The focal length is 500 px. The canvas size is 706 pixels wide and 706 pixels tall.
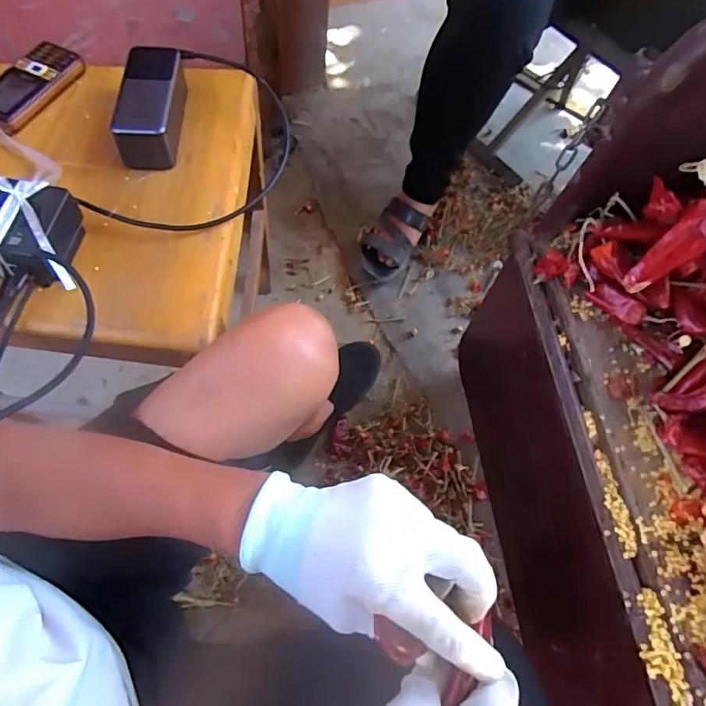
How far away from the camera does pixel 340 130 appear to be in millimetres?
1072

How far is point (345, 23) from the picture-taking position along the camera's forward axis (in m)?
1.187

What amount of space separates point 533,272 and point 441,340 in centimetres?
43.2

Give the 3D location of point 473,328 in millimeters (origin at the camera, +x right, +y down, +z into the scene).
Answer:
(192, -38, 816)

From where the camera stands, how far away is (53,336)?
0.427 metres

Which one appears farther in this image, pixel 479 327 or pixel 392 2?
pixel 392 2

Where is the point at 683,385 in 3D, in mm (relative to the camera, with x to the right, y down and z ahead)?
(254, 26, 401)

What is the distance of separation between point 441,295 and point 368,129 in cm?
41.9

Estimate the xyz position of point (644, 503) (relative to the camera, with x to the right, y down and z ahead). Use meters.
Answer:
(0.214, 0.111, 0.380)

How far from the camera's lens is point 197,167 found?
508 millimetres

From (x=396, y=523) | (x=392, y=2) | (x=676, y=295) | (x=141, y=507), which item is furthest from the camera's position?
(x=392, y=2)

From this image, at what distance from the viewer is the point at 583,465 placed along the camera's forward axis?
0.403 meters

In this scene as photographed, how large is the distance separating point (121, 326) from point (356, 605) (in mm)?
307

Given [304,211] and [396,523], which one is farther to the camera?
[304,211]

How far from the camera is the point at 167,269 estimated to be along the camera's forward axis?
0.448 meters

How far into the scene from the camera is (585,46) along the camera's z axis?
3.063 ft

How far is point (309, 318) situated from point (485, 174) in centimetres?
79.8

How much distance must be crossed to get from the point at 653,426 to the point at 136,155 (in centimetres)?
52.9

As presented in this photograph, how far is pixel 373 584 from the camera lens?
25.7 centimetres

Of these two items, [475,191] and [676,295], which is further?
[475,191]

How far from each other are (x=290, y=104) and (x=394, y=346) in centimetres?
57.9

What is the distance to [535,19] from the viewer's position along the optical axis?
638 mm

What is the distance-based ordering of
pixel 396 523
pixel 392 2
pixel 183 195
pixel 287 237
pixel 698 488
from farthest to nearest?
pixel 392 2
pixel 287 237
pixel 183 195
pixel 698 488
pixel 396 523
